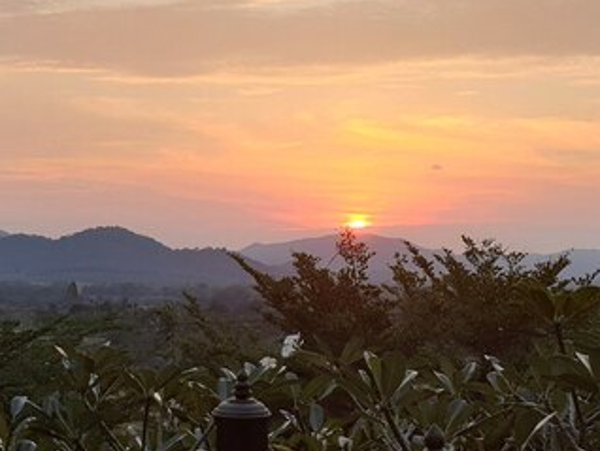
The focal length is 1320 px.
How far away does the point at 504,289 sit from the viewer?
12267mm

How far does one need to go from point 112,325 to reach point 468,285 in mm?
3977

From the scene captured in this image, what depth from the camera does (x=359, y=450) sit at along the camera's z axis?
5.07 metres

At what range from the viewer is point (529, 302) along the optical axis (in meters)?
3.81

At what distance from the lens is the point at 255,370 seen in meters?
4.84

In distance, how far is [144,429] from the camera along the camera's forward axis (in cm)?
495

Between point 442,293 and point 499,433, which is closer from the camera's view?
point 499,433

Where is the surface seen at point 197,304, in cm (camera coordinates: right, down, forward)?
(-114, 88, 1465)

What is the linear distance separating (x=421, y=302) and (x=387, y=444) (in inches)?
346

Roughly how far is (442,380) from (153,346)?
1099 cm

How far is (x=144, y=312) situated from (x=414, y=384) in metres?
12.9

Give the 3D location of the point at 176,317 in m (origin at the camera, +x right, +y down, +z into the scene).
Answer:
(-1.45, 1.09, 15.54)

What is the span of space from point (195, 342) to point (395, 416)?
9.82 m

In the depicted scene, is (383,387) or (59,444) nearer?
(383,387)

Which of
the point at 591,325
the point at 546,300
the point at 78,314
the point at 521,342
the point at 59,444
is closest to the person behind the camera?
the point at 546,300

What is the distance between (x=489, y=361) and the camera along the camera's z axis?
550 cm

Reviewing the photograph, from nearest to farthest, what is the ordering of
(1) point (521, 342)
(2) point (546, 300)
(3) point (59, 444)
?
(2) point (546, 300), (3) point (59, 444), (1) point (521, 342)

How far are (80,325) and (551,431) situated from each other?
11.1 meters

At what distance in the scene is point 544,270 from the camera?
1104 centimetres

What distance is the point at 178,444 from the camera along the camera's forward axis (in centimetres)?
530

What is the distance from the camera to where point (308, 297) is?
49.2ft

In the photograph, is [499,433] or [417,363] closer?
[499,433]

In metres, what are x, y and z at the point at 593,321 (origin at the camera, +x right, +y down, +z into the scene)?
(1.93, 0.63, 8.70)
